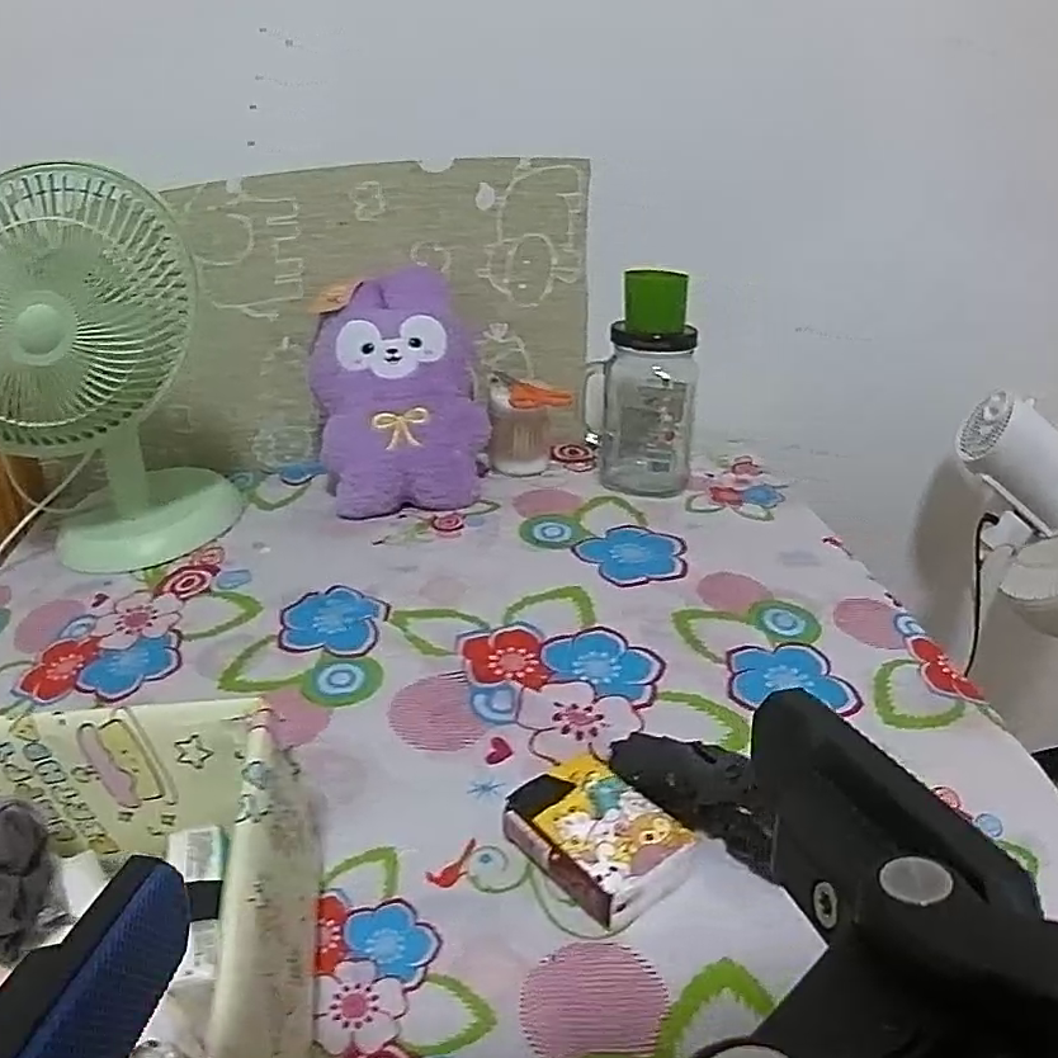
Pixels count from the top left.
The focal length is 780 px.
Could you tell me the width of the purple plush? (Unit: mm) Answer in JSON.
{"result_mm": 127}

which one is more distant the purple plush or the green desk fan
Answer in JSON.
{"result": "purple plush"}

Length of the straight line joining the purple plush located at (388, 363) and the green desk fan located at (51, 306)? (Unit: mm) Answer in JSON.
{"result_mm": 275}

